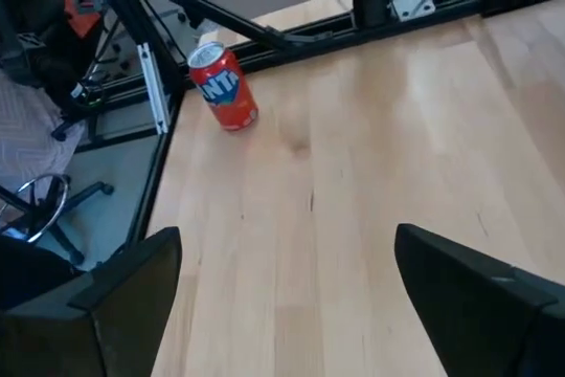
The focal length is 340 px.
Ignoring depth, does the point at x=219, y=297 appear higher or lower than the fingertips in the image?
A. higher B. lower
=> B
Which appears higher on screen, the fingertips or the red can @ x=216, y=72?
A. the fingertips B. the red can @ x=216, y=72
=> B
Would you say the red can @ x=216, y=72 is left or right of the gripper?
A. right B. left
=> B
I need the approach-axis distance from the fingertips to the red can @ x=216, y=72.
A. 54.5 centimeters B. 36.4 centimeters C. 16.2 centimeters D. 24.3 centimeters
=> B
